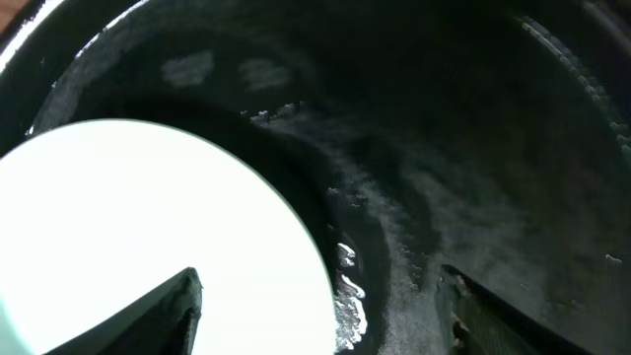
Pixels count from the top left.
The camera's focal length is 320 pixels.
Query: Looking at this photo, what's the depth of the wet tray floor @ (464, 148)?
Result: about 14.4 cm
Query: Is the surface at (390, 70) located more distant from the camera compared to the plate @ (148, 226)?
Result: no
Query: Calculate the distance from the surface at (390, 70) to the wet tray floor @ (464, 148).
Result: about 4.8 cm
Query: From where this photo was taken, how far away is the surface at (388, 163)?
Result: about 14.8 cm
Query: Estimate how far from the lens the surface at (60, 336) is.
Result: about 17.7 cm
